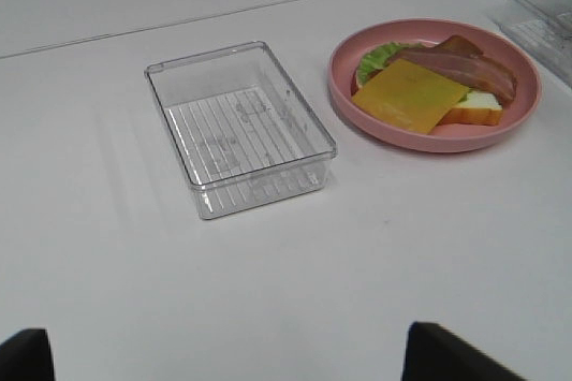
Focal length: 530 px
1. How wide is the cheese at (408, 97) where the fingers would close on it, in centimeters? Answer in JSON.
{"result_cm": 8.2}
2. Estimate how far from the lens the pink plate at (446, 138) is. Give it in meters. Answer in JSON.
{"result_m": 0.492}
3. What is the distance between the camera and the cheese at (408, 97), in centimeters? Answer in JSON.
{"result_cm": 53.2}
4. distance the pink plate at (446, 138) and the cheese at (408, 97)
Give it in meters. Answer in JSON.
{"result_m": 0.067}
